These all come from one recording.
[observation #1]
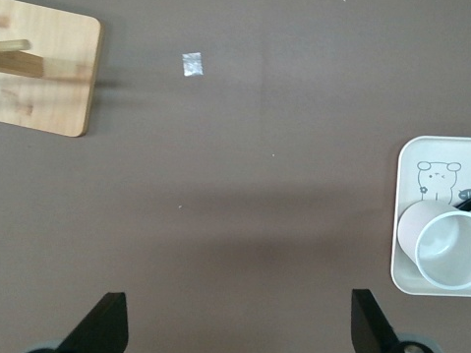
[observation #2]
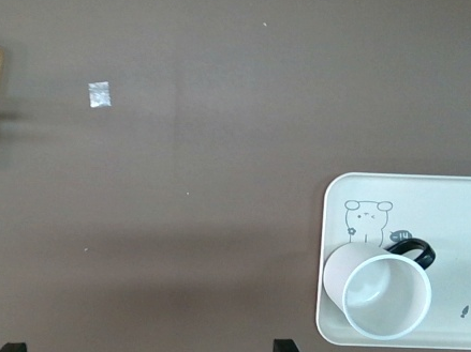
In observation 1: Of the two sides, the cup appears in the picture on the right.
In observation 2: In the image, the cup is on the right.
